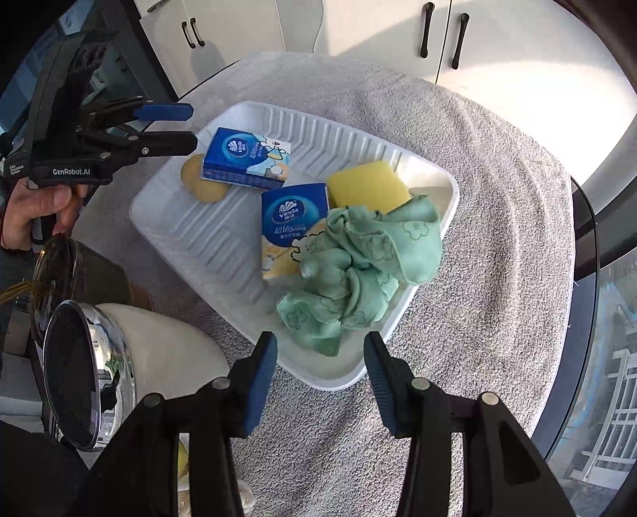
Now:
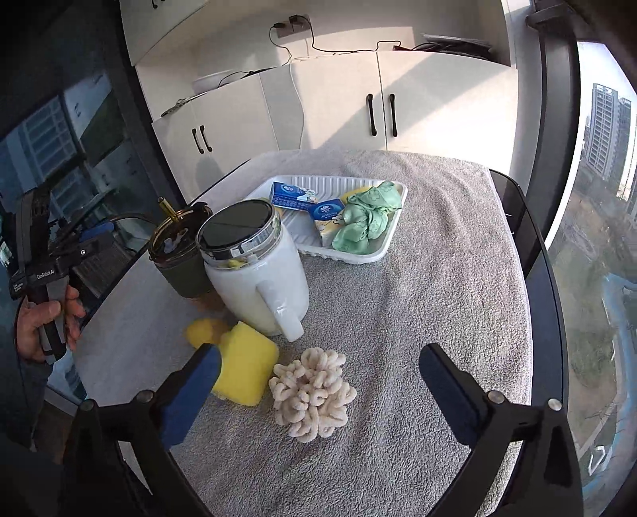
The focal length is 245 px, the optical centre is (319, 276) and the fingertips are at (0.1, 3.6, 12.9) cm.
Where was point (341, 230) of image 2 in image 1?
[294, 293]
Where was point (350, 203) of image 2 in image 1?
[328, 234]
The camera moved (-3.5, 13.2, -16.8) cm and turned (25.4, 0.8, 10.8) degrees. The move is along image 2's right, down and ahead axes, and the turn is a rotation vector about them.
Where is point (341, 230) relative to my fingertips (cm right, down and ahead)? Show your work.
In image 1: (294, 293)
Lens distortion: small
Corrected for the turn = (294, 293) rotated by (-25.4, -0.8, -10.8) degrees = (302, 419)
Parallax in y = 419 - 230 = 189 px
Pixels from centre = 419 - 276 = 143 px
Depth = (focal length · move down - pixels from centre · move ahead) / parallax = (245 · 13.2 - 143 · (-16.8)) / 189 = (3234 - (-2402.4)) / 189 = 5636.4 / 189 = 29.8 cm
Right of the camera = (x - centre x) · depth / focal length = (341 - 319) · 29.8 / 245 = 2.7 cm
Down from the camera = (y - centre y) · depth / focal length = (230 - 276) · 29.8 / 245 = -5.6 cm
From the fingertips = (right, down, depth) - fingertips = (2.7, -5.6, 29.8) - (0.1, 3.6, 12.9) = (2.6, -9.2, 16.9) cm
Would the fingertips close on that exact spot? no
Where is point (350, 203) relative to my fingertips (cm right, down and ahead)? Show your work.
In image 1: (328, 234)
Lens distortion: small
Corrected for the turn = (328, 234) rotated by (-25.4, -0.8, -10.8) degrees = (327, 343)
Parallax in y = 343 - 203 = 140 px
Pixels from centre = 343 - 276 = 67 px
Depth = (focal length · move down - pixels from centre · move ahead) / parallax = (245 · 13.2 - 67 · (-16.8)) / 140 = (3234 - (-1125.6)) / 140 = 4359.6 / 140 = 31.1 cm
Right of the camera ≈ 4.0 cm
Down from the camera ≈ -9.7 cm
From the fingertips = (right, down, depth) - fingertips = (4.0, -9.7, 31.1) - (0.1, 3.6, 12.9) = (3.9, -13.3, 18.2) cm
Would the fingertips close on that exact spot? no
